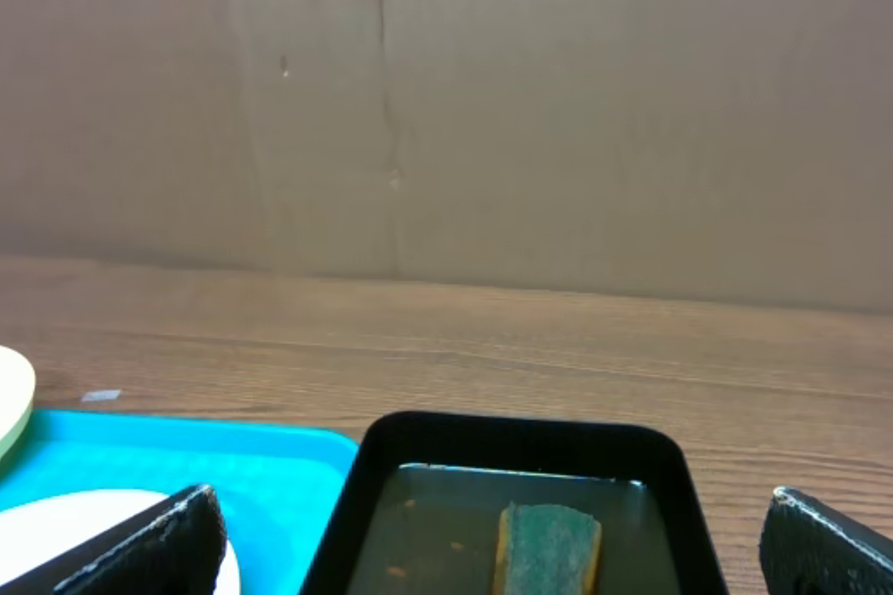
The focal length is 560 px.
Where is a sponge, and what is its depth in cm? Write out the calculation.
Pixel: (550, 536)
Opposite edges: (496, 561), (595, 574)
Apparent size = sqrt((595 - 496)**2 + (574 - 561)**2) = 100 px
True size ~ 4.7 cm
Distance from the camera = focal length * true size / apparent size = 560 * 4.7 / 100 = 26.3 cm
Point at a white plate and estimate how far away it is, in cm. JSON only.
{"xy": [61, 521], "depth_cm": 29.6}
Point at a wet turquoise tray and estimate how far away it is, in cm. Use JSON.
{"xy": [273, 467], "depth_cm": 36.1}
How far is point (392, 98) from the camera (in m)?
0.556
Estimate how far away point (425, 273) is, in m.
0.640
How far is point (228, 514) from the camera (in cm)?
32.4
